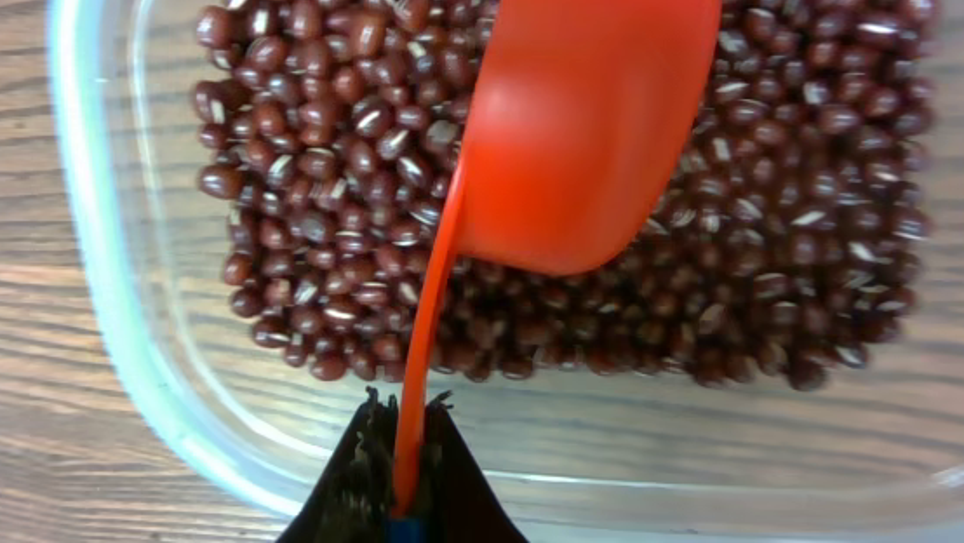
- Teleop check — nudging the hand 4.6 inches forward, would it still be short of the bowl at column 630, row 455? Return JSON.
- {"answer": false}
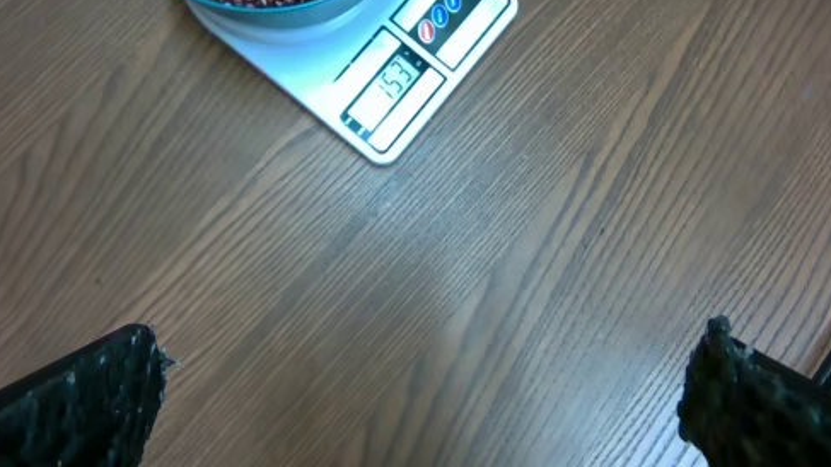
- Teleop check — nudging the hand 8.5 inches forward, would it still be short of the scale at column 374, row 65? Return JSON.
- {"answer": true}
